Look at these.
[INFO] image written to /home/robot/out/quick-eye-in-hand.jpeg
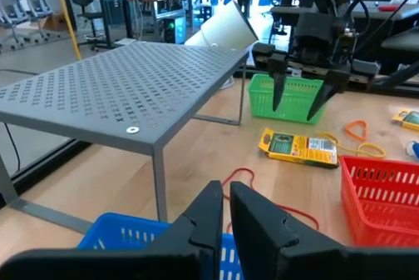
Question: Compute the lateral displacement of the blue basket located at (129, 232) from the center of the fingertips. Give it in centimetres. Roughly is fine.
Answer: 7 centimeters to the left

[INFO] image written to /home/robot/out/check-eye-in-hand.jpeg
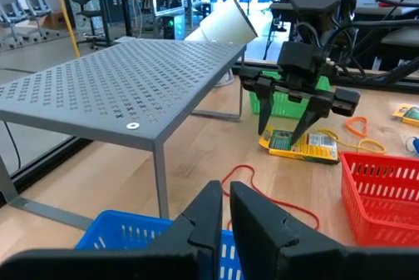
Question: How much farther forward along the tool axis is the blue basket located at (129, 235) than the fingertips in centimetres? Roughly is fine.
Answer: 10 centimeters

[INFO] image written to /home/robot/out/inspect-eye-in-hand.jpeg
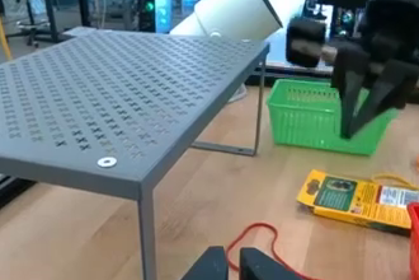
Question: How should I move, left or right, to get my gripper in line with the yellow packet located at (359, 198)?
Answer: right

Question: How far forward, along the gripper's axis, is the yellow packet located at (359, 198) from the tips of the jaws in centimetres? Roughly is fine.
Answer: 29 centimeters

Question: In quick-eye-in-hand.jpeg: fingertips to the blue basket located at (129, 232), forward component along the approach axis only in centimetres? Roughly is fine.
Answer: 10 centimeters

